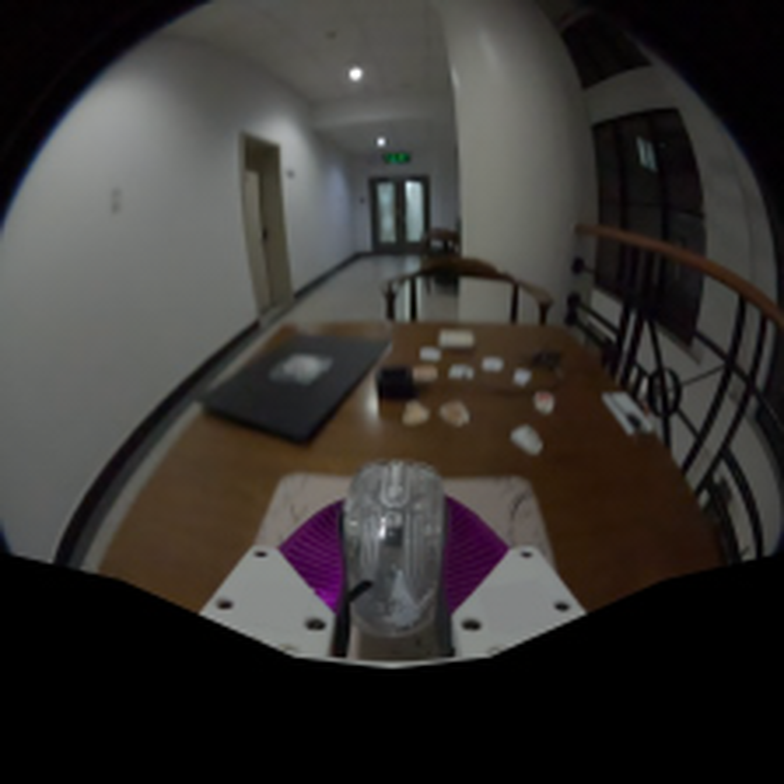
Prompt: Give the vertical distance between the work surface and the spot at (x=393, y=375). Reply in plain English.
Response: Measured up from the work surface, the spot at (x=393, y=375) is at 1.2 inches.

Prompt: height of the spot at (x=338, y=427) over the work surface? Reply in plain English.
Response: Measured up from the work surface, the spot at (x=338, y=427) is at 0.0 inches.

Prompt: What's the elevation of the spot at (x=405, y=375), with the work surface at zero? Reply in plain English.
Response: Measured up from the work surface, the spot at (x=405, y=375) is at 1.2 inches.

